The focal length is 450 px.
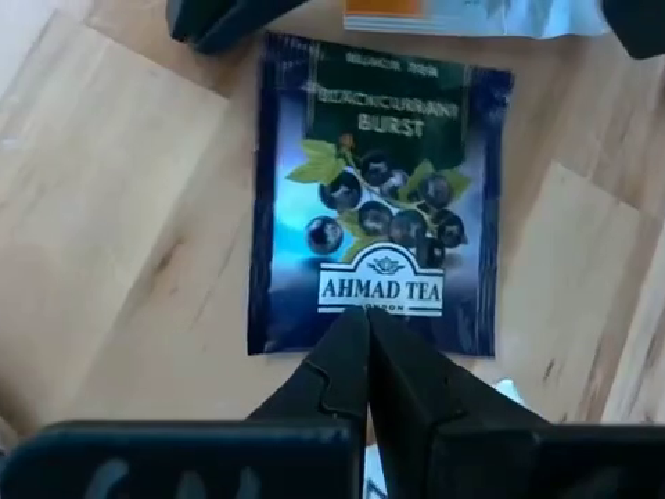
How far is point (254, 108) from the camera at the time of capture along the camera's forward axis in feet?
0.362

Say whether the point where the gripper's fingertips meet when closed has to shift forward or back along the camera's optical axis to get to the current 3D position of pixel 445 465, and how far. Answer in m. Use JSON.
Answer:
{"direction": "back", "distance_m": 0.054}

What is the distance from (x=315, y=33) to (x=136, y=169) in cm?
5.7

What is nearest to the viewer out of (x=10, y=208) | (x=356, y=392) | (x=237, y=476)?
(x=237, y=476)

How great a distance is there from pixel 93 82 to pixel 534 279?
0.123 meters

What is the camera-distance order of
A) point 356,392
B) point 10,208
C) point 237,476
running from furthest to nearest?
point 10,208, point 356,392, point 237,476

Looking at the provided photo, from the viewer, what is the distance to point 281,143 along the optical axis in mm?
111

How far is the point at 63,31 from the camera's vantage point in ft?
0.331

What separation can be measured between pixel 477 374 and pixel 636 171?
0.082m

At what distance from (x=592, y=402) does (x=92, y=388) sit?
0.131m

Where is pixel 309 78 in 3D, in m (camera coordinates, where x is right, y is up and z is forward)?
(-0.006, 0.043, 0.113)

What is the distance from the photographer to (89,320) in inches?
3.83

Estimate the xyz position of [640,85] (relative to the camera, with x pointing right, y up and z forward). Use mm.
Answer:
(98, 52, 142)

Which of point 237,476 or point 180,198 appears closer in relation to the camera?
point 237,476

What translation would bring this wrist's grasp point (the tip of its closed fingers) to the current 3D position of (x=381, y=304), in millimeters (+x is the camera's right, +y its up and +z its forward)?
(3, 6, 5)

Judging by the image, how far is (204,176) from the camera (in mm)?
106

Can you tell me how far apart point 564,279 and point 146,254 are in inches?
4.43

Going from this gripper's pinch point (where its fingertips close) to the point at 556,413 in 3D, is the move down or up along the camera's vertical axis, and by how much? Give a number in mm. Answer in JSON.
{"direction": "down", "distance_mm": 26}

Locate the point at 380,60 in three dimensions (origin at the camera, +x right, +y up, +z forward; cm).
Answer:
(1.2, 5.0, 11.8)

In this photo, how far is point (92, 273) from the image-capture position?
9.8cm

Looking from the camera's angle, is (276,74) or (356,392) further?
(276,74)

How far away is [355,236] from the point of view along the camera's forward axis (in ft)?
0.373

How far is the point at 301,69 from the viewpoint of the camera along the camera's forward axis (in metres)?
0.113

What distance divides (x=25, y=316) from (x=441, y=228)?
0.100m

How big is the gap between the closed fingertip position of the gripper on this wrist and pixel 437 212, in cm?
3.6

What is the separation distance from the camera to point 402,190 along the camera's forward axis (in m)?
0.117
